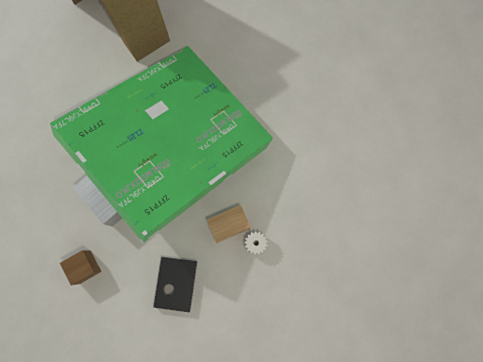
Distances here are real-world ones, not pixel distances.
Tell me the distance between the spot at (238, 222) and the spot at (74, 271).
20.2 centimetres.
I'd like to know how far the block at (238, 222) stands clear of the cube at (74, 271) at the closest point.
14.6 centimetres.
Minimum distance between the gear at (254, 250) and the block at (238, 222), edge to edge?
0.6 centimetres.
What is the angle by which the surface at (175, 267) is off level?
0°.
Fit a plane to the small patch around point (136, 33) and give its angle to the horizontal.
90°.
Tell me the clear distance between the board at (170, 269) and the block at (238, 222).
3.3 centimetres.
